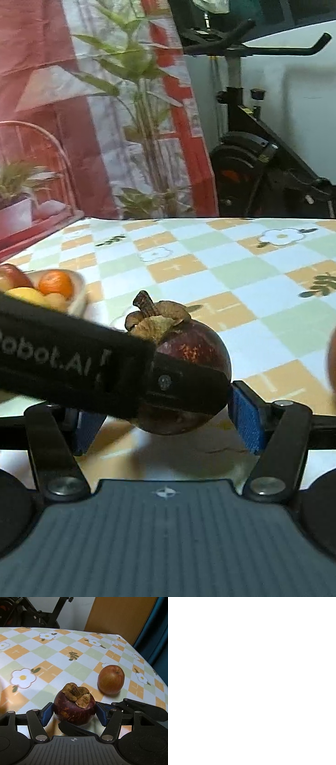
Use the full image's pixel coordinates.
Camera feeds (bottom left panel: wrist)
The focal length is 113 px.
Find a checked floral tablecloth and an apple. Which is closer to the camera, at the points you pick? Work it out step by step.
Checked floral tablecloth: pixel (49, 656), depth ≈ 28.5 cm
Apple: pixel (111, 679), depth ≈ 21.3 cm
Depths: 21.3 < 28.5
Answer: apple
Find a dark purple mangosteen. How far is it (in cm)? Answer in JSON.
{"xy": [74, 709], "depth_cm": 12.6}
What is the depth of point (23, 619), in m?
0.922
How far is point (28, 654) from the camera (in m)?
0.269
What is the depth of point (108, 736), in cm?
6.0
